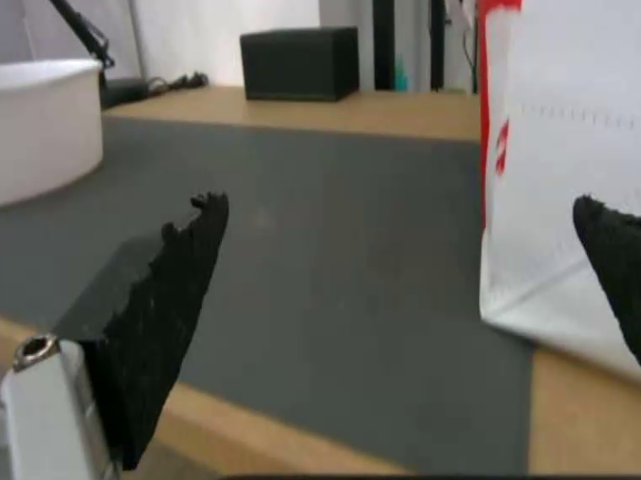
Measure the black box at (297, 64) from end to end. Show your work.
Physical size ≈ 23.0 cm
Edge pixels: (243, 66), (358, 63)
Size in the image = √((358 - 243)² + (66 - 63)²) = 115 px
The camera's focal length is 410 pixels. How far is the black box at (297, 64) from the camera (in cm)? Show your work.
Depth = focal length × physical size / size in the image = 410 × 23.0 / 115 = 82.0 cm
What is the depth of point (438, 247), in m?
0.339
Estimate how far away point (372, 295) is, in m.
0.295
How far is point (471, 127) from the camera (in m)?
0.603
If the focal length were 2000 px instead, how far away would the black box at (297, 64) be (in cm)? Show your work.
Depth = focal length × physical size / size in the image = 2000 × 23.0 / 115 = 400.0 cm
